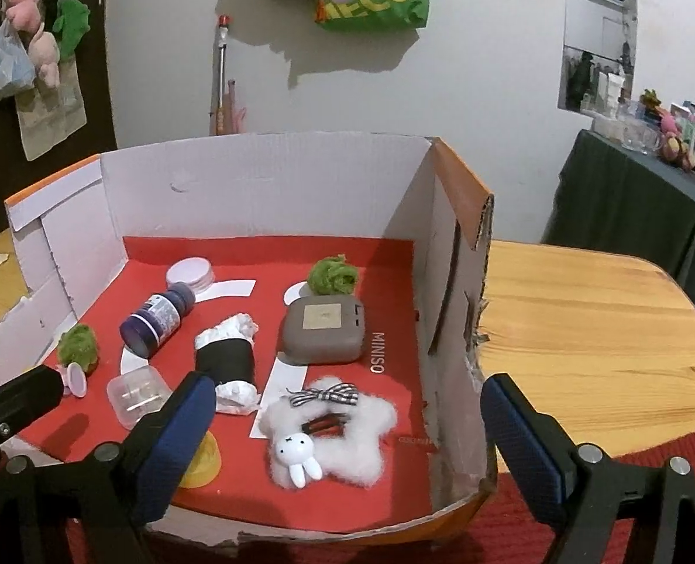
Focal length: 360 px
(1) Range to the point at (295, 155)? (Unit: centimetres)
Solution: 21.0 centimetres
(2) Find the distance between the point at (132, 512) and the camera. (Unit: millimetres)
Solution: 53 millimetres
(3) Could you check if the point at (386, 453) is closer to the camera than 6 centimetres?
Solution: no
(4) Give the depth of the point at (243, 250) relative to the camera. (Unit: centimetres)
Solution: 25.1 centimetres
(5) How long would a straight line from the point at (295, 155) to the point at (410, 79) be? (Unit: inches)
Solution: 37.5 inches
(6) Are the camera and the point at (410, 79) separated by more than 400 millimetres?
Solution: yes
